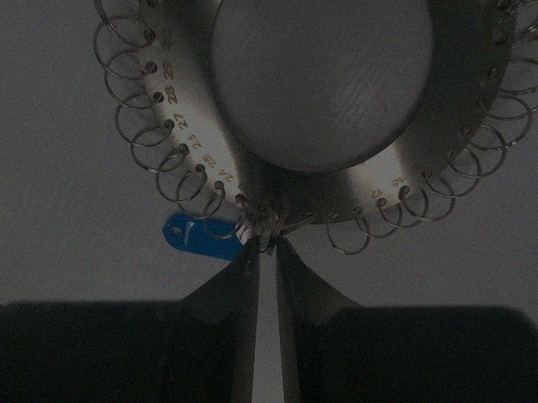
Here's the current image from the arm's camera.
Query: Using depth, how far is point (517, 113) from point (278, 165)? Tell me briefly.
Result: Somewhere around 10.1 cm.
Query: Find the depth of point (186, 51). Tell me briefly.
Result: That's 12.7 cm.
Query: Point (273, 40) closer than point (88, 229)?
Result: yes
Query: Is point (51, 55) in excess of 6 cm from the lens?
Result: yes
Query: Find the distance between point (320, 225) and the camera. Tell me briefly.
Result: Maybe 16.5 cm.
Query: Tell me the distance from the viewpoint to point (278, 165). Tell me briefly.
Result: The depth is 14.9 cm.
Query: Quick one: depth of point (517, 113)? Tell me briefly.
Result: I'd estimate 13.3 cm.
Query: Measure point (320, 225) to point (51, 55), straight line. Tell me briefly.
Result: I'd say 13.8 cm.
